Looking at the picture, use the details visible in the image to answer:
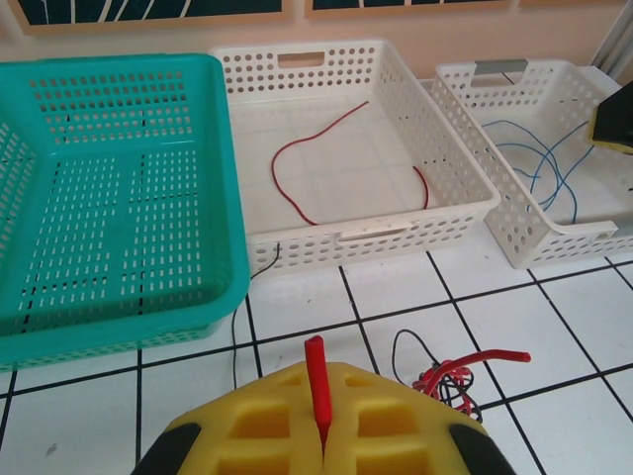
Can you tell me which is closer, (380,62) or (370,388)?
(370,388)

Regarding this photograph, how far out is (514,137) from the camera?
0.561m

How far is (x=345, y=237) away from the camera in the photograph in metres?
0.344

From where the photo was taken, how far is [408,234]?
0.384 m

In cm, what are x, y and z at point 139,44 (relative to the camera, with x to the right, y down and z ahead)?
(-22.9, -25.7, 50.9)

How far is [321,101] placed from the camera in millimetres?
587

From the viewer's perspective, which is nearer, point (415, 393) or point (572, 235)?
point (415, 393)

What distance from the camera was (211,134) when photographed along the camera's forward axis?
0.436 meters

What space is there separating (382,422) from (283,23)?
57.6 cm

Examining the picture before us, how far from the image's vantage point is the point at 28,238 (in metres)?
0.401

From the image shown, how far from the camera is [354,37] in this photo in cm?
57.9

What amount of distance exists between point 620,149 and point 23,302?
1.896ft

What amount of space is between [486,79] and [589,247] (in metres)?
0.278

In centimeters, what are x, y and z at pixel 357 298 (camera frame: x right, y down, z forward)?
(4.2, 5.8, 38.7)

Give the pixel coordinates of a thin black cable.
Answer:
(233, 338)

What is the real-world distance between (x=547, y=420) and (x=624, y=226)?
188mm

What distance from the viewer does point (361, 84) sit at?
59.6 centimetres

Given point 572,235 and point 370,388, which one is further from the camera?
point 572,235
